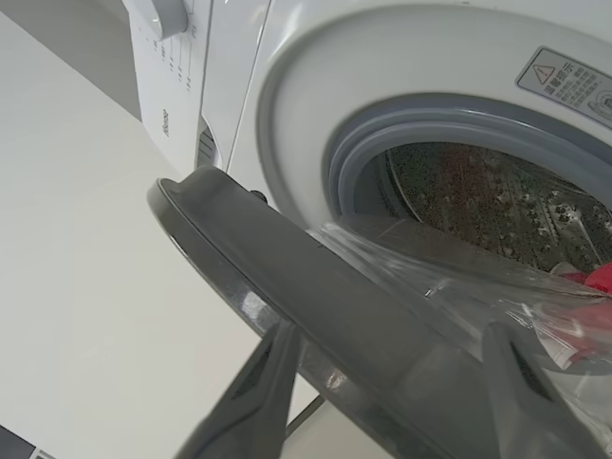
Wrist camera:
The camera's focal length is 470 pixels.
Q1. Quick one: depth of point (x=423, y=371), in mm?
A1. Depth: 137 millimetres.

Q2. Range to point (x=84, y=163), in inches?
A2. Close to 66.3 inches.

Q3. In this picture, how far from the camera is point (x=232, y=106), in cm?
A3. Roughly 39.4 centimetres.

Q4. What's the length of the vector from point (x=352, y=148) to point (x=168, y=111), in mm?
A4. It comes to 221 millimetres.

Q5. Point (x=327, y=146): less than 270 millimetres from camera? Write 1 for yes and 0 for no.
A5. 0

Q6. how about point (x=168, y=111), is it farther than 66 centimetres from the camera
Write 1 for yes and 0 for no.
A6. 0

